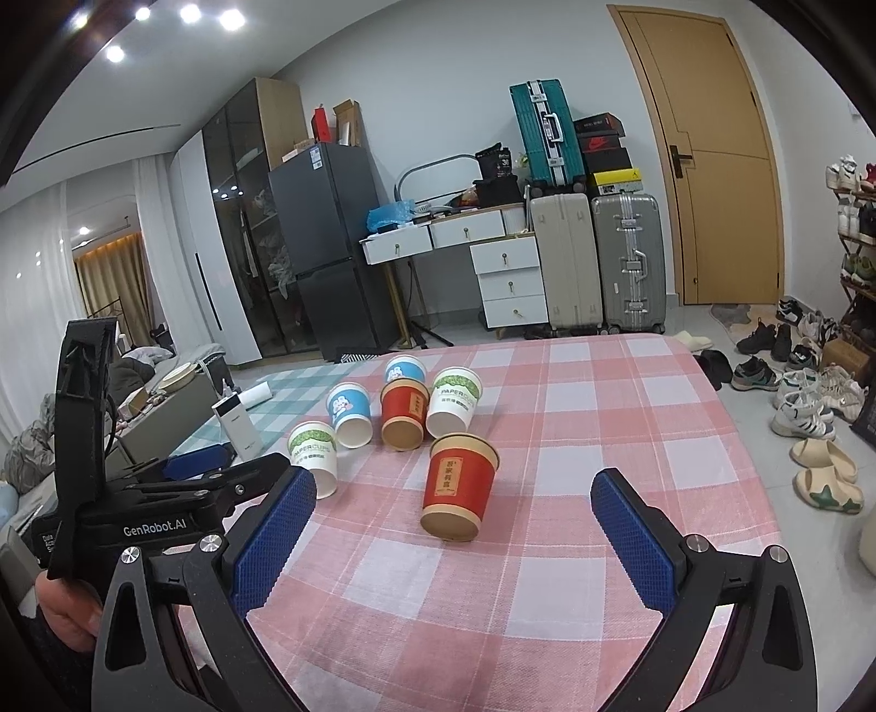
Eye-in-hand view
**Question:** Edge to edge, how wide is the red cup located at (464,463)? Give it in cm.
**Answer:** ~5.9 centimeters

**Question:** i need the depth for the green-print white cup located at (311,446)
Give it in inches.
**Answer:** ~15.1 inches

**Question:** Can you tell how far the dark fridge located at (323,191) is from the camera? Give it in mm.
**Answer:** ~1693 millimeters

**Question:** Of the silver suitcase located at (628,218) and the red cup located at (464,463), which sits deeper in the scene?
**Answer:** the silver suitcase

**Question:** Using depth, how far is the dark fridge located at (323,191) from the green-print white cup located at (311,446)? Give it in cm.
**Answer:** ~188.2 centimeters

